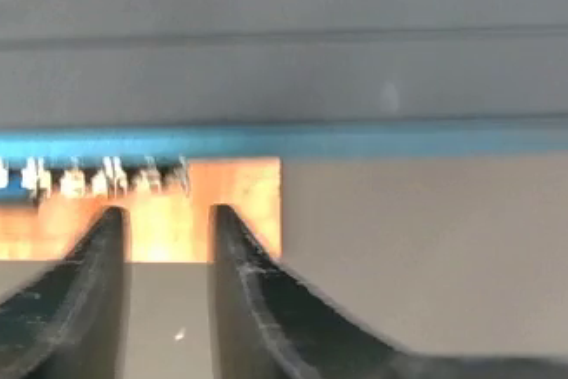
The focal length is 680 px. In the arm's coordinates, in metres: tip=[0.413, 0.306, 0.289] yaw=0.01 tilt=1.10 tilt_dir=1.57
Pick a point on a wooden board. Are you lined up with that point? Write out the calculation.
Wooden board: at (169, 221)
Spot straight below the gripper: (160, 263)
Offset right in the picture ~ 0.005 m
Offset up in the picture ~ 0.024 m
Picture right, in the arm's axes = (cos(yaw), sin(yaw)) = (cos(0.01), sin(0.01)) = (1.000, 0.010)
Picture up, in the arm's axes = (-sin(yaw), cos(yaw)) = (-0.010, 1.000)
Move = offset right * picture right + offset up * picture up = 0.005 * (1.000, 0.010) + 0.024 * (-0.010, 1.000) = (0.005, 0.024) m
Goal = tip + move = (0.413, 0.306) + (0.005, 0.024) = (0.418, 0.330) m
Length of the move = sqrt(0.005**2 + 0.024**2) = 0.025 m
Lined up (within 0.02 m)? 0.025 >= 0.02, so no
